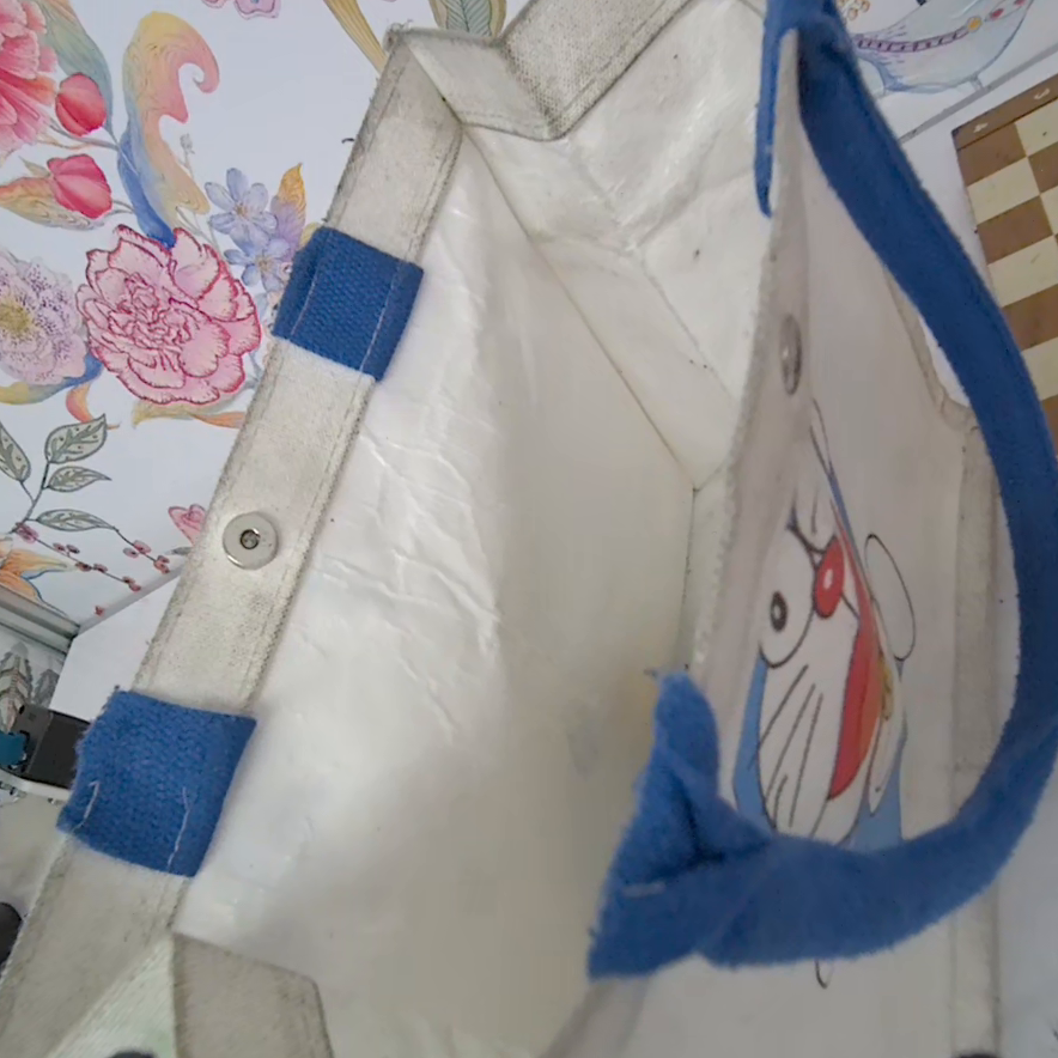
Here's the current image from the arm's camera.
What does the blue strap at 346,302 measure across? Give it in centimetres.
3.6 centimetres wide.
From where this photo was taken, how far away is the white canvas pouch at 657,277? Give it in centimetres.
26.9 centimetres, roughly.
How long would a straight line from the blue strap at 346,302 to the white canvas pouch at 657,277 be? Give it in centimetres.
About 10.2 centimetres.
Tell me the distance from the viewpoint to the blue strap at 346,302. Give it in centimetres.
Close to 24.6 centimetres.
